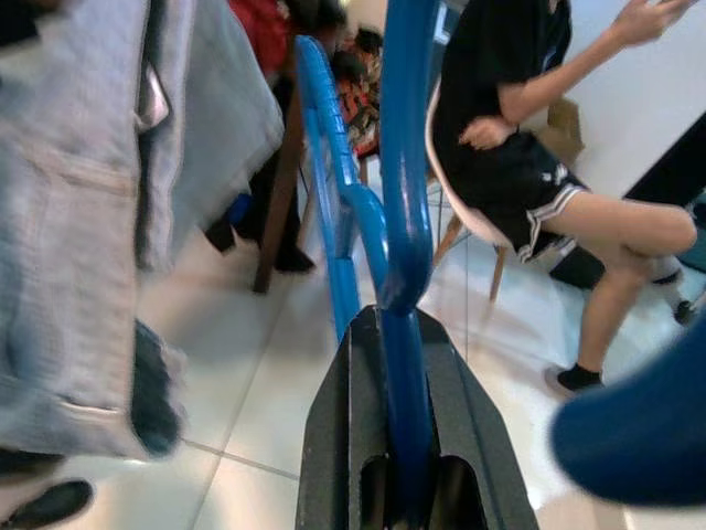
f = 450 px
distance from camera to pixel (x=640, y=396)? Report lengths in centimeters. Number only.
7.0
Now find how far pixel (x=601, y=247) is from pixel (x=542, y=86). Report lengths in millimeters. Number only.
392
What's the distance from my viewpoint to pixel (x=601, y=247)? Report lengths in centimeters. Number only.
103.0
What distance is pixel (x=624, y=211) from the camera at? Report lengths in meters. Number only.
0.921
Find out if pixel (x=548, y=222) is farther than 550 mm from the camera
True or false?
True.
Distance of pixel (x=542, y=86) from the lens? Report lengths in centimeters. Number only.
97.5
